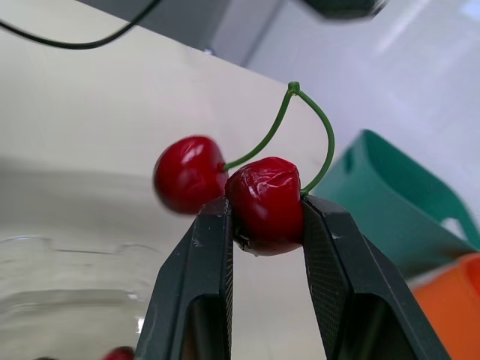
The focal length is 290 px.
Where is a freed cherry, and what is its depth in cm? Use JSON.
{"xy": [262, 191], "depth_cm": 8.6}
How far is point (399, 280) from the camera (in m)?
0.061
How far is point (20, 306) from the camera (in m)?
0.239
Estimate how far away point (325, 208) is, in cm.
8.3
